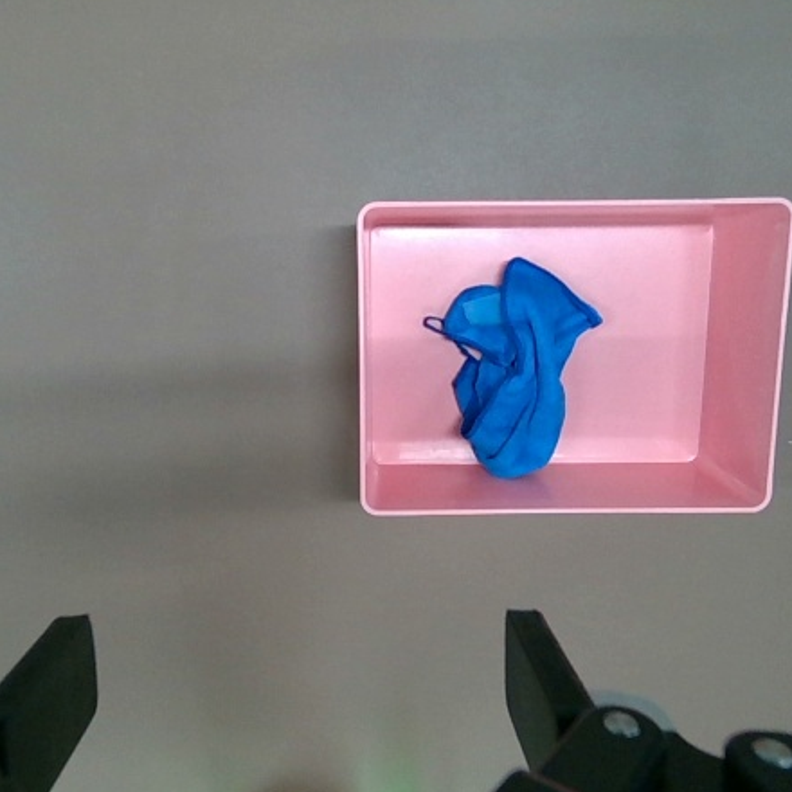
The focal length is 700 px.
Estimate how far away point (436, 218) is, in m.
0.58
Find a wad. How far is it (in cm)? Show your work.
Location: (513, 389)
Edges: (460, 408), (598, 314)
Size in the image = √((598 - 460)² + (408 - 314)²) = 167 px
Real size ≈ 14.5 cm
Depth = focal length × real size / size in the image = 700 × 14.5 / 167 = 60.8 cm
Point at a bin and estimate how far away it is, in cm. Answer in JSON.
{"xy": [746, 351], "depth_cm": 56.4}
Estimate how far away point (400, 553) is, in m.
0.66
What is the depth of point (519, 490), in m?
0.59
